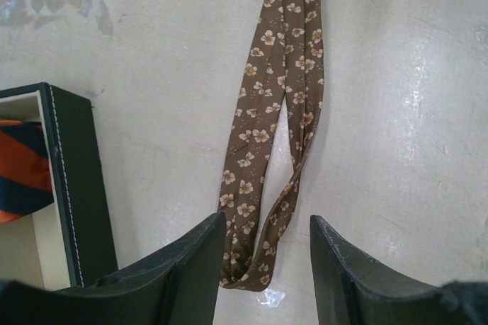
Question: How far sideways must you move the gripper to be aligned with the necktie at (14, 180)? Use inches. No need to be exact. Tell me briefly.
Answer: Maybe 6 inches to the left.

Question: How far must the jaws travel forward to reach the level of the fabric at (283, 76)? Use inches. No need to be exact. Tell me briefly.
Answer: Roughly 6 inches ahead of the tips.

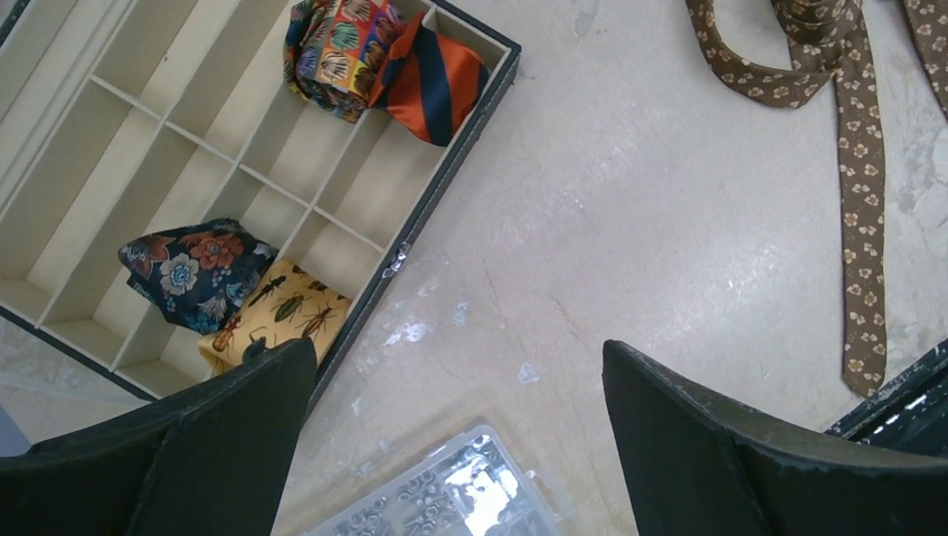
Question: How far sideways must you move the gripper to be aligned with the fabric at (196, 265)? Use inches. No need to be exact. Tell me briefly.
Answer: Maybe 7 inches to the left.

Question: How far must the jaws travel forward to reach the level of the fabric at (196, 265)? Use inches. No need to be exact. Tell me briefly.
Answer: Roughly 5 inches ahead of the tips.

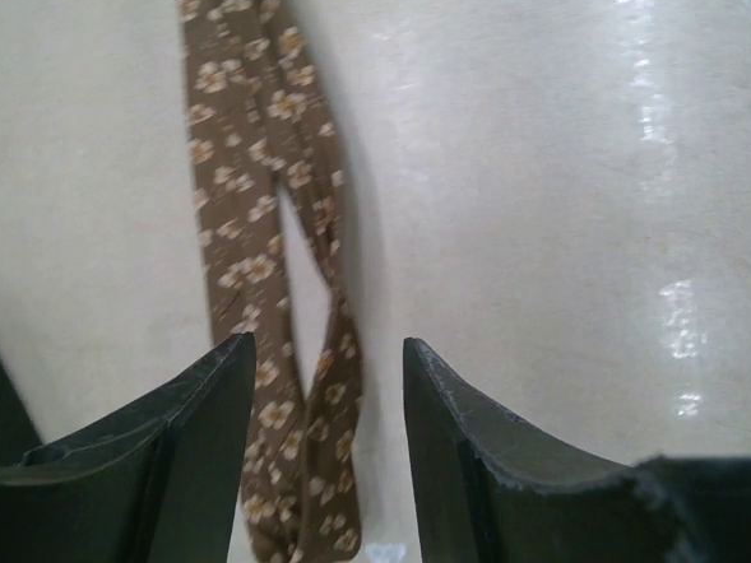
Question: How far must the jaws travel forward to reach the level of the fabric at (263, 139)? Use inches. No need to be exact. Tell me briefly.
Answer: Roughly 4 inches ahead of the tips.

